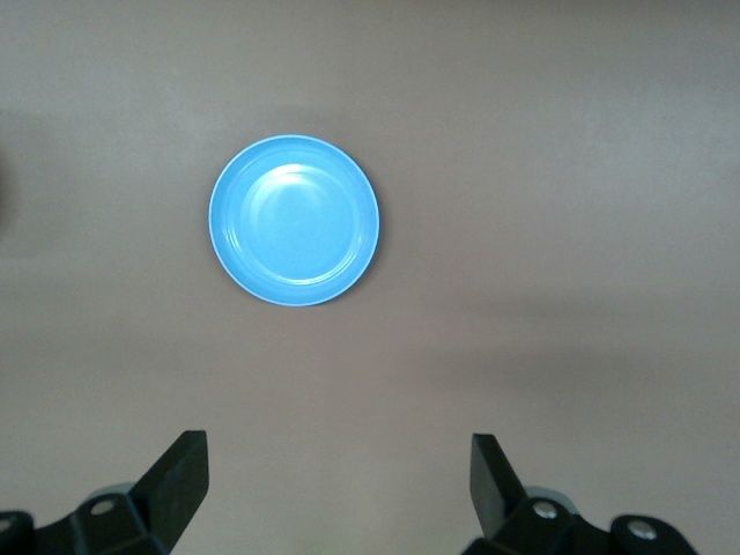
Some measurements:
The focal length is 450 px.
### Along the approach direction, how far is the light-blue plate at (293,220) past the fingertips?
Roughly 386 millimetres.

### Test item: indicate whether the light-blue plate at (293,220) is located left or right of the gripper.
Left for the light-blue plate at (293,220).

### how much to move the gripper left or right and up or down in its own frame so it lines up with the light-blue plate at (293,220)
Move the gripper 81 millimetres left and 87 millimetres up.

